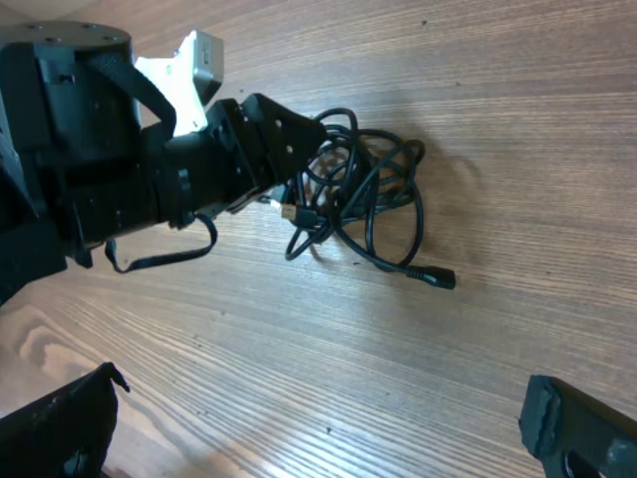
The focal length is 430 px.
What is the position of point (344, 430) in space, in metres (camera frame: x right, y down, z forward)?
(0.024, 0.179, 0.401)

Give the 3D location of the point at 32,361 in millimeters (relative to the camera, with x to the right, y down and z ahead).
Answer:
(-509, 219, 770)

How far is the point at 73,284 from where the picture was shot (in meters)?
0.713

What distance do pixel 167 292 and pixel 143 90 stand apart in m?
0.369

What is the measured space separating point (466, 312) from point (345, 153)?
189mm

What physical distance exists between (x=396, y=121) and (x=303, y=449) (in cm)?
33.0

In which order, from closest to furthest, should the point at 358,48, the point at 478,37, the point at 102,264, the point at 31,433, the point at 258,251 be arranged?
the point at 31,433
the point at 478,37
the point at 358,48
the point at 258,251
the point at 102,264

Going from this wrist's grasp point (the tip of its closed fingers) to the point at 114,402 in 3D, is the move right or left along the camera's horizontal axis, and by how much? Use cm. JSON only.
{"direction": "left", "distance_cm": 4.7}

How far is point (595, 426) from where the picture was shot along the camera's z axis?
2.86 inches

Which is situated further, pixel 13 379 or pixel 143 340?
pixel 13 379

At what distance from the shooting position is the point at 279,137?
316mm

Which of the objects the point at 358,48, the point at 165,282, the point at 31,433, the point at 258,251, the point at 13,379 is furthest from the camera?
the point at 13,379

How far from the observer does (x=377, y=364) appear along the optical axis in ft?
1.271

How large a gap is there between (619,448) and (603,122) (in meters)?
0.307

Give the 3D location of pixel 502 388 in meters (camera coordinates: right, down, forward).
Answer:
(0.141, 0.114, 0.326)

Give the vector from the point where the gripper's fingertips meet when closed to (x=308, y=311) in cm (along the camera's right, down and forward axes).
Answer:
(-1.1, 3.8, 34.1)

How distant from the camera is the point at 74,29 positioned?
23.4cm

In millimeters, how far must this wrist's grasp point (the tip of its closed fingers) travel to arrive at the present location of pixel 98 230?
214

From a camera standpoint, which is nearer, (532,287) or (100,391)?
(100,391)

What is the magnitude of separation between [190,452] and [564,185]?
1.611ft

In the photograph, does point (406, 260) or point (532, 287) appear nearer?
point (532, 287)

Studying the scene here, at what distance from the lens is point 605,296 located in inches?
11.54

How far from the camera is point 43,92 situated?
0.715 ft

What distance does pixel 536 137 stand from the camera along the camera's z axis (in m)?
0.328

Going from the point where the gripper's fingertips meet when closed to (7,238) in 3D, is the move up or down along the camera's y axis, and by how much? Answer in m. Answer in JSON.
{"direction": "up", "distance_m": 0.035}

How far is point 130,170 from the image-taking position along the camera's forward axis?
0.264m

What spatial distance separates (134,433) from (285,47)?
0.534m
